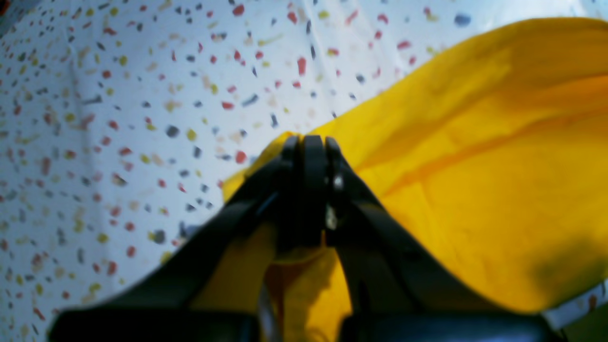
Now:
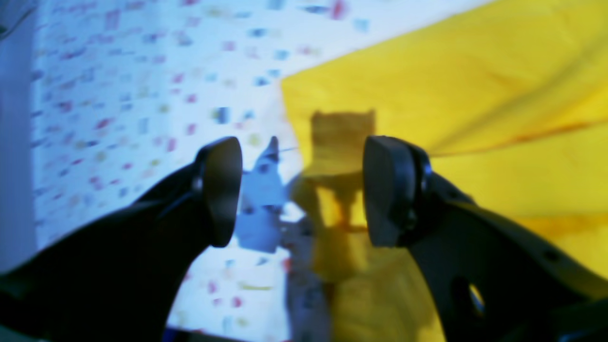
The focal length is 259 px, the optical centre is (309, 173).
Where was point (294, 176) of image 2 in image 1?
hidden
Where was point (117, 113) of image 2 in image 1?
[50, 250]
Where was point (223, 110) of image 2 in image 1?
[159, 234]
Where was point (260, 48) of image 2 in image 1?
[184, 185]
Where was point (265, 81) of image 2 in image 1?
[191, 209]
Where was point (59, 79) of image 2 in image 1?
out of view
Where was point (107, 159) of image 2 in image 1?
[42, 294]
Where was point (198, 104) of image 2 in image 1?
[136, 232]
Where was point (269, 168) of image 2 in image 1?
hidden
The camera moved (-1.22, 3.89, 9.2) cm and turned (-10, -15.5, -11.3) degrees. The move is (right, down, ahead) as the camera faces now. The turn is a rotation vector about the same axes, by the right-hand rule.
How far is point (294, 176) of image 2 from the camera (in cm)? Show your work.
In image 1: hidden, so can't triangulate
Depth by eye ≈ 17.7 cm
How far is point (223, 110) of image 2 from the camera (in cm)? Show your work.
In image 1: (159, 234)
Lens distortion: small
Corrected for the turn = (159, 234) rotated by (10, 15.5, 11.3) degrees = (239, 164)
Parallax in y = 164 - 110 = 54 px
Pixels from centre = 164 - 173 = -9 px
Depth = (focal length × move down - pixels from centre × move ahead) / parallax = (259 × 3.89 - (-9) × 9.2) / 54 = (1007.51 - (-82.8)) / 54 = 1090.31 / 54 = 20.2 cm
